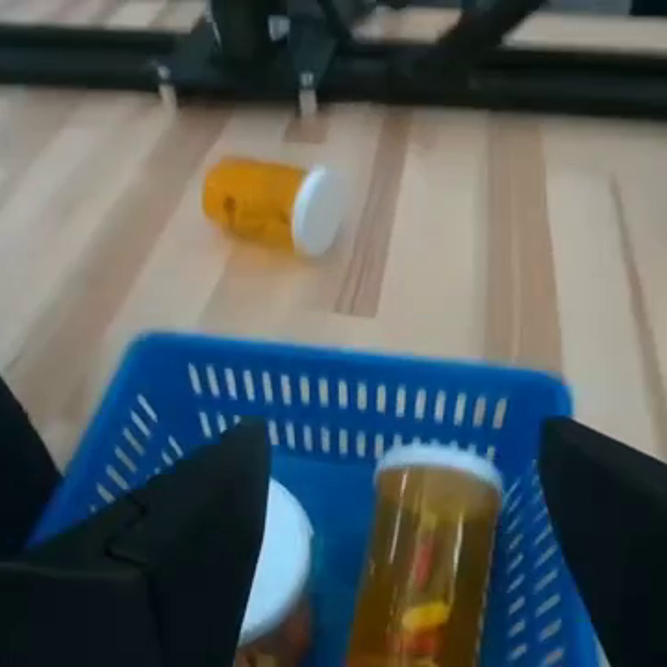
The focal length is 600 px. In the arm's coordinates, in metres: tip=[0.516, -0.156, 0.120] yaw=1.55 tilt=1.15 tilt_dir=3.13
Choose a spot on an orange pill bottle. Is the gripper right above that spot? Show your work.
Orange pill bottle: pixel (425, 554)
Going straight down, the gripper lands at: (400, 619)
Offset right in the image: about 0.009 m
Offset up in the image: about 0.017 m
Image right, in the arm's axes = (cos(yaw), sin(yaw)) = (cos(1.55), sin(1.55)) = (0.021, 1.000)
Image up, in the arm's axes = (-sin(yaw), cos(yaw)) = (-1.000, 0.021)
Move = offset right * image right + offset up * image up = 0.009 * (0.021, 1.000) + 0.017 * (-1.000, 0.021) = (-0.017, 0.009) m
New position = tip + move = (0.516, -0.156) + (-0.017, 0.009) = (0.499, -0.147) m
Length of the move = sqrt((-0.017)^2 + 0.009^2) = 0.019 m
Lined up (within 0.02 m)? 0.019 < 0.02, so yes
